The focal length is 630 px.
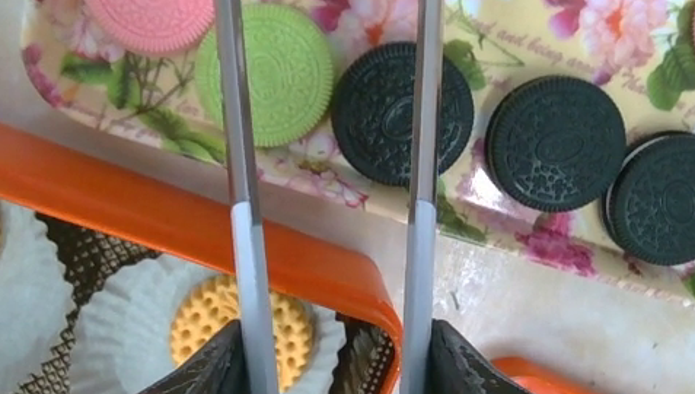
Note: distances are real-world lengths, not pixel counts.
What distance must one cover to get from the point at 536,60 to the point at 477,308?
3.59 inches

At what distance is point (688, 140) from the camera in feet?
0.69

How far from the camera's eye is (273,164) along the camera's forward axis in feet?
0.69

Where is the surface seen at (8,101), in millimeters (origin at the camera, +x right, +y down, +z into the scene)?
(-112, -31, 211)

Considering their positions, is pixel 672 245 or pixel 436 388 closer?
pixel 436 388

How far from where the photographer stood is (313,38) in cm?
20.2

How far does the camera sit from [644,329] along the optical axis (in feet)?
0.79

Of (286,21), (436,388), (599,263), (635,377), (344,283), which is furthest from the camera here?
(635,377)

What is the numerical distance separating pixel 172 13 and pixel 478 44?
3.90 inches

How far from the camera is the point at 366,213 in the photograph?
0.737 feet

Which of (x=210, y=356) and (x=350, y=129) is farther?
(x=350, y=129)

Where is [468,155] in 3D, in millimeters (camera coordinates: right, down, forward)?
(42, -14, 221)

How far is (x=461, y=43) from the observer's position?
21.3 cm

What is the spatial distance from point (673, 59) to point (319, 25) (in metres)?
0.12

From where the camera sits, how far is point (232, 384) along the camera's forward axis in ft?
0.34

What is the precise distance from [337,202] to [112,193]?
0.226 feet

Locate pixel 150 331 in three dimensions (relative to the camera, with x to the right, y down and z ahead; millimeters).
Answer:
(-69, 47, 218)

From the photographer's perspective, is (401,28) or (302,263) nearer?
(302,263)

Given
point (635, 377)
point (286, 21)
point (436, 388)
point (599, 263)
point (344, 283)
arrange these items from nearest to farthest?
point (436, 388), point (344, 283), point (286, 21), point (599, 263), point (635, 377)

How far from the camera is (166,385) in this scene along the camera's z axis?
9.9 cm

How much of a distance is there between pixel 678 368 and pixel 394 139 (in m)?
0.15

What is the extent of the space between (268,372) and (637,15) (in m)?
0.18

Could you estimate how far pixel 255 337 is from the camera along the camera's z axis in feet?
0.38
